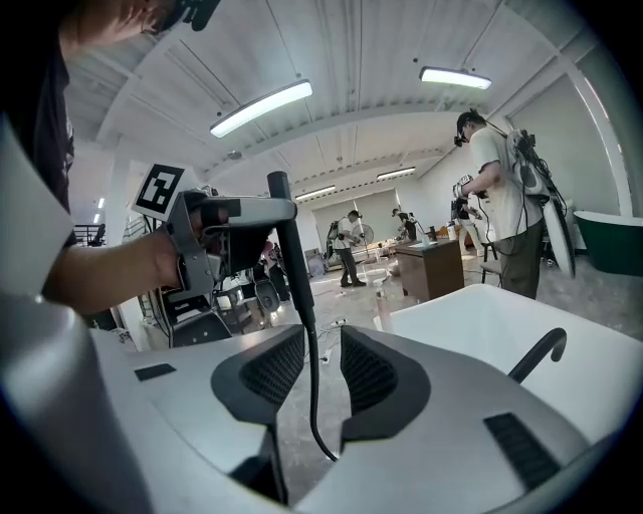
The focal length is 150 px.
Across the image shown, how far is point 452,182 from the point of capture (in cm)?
326.1

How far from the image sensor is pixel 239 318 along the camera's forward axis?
7.578ft

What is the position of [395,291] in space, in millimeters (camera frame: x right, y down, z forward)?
(1254, 675, 2415)

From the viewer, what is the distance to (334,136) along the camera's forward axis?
2.381 metres

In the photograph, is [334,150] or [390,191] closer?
[334,150]

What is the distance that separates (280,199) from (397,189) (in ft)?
18.127

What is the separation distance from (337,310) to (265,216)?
2355 mm

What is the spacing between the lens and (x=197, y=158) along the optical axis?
1.813m

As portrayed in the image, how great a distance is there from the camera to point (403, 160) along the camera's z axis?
3.431 m

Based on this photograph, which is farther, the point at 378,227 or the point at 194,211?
the point at 378,227

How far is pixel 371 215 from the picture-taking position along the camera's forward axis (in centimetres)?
484.2

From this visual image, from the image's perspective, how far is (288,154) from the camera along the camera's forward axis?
2.630m

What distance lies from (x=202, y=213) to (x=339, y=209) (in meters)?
5.060

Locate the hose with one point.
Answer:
(313, 381)

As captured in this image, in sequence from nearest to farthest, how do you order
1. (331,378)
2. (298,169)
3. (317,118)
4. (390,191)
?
1. (331,378)
2. (317,118)
3. (298,169)
4. (390,191)

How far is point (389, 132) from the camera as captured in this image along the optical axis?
2.451 m

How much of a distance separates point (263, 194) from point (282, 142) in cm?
235.5

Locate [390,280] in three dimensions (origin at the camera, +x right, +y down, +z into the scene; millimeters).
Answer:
(1422, 591, 2988)
